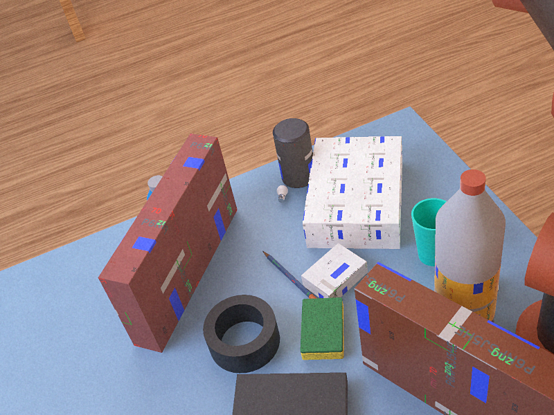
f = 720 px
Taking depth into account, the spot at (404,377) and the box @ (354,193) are 35 cm apart.
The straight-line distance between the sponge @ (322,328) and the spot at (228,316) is 15 cm.
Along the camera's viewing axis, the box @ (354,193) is 123 cm out.
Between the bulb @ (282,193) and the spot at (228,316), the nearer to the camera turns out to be the spot at (228,316).
